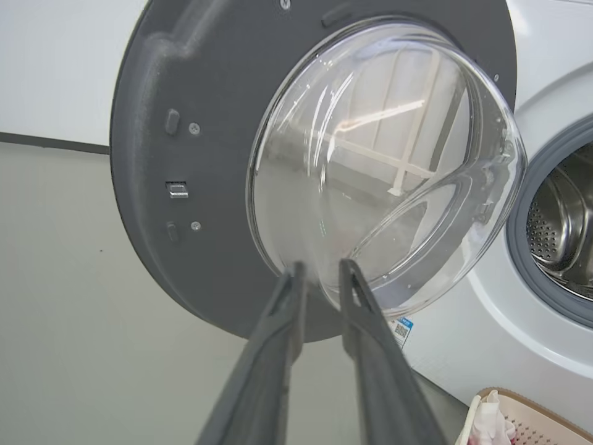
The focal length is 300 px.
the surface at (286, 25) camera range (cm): 19
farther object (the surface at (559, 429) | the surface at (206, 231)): surface at (559, 429)
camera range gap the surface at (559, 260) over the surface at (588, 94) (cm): 30
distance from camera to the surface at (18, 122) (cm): 155
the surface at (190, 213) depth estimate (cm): 22
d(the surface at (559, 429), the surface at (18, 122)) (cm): 226
